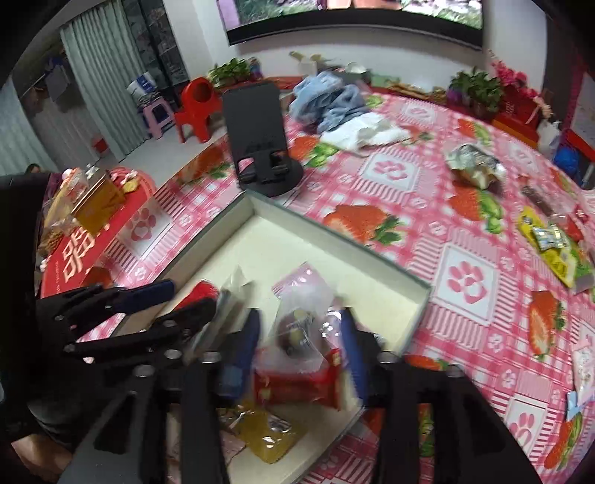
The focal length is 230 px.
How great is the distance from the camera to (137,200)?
22.12 inches

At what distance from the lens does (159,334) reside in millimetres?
96

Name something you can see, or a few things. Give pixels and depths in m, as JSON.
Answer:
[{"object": "yellow packet", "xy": [266, 436], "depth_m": 0.128}, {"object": "box", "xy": [315, 230], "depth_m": 0.207}]

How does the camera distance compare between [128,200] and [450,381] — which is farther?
[128,200]

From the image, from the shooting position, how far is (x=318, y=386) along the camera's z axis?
0.134 m

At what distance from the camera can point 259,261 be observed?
0.746 feet

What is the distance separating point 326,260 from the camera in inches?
8.50

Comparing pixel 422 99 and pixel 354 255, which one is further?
pixel 422 99

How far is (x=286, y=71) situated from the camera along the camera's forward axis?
142.4 centimetres

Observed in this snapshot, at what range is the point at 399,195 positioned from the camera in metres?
0.249

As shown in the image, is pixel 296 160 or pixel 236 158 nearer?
pixel 236 158

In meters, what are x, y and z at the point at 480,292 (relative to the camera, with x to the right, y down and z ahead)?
(0.175, 0.036, 0.170)

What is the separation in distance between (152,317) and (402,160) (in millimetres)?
375

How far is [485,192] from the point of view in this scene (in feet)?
0.767

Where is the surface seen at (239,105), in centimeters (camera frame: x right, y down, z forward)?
(-6.6, -16.4, 20.8)

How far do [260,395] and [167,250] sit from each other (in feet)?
0.685

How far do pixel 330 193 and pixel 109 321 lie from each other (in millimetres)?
326

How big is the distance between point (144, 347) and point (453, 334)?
0.220m
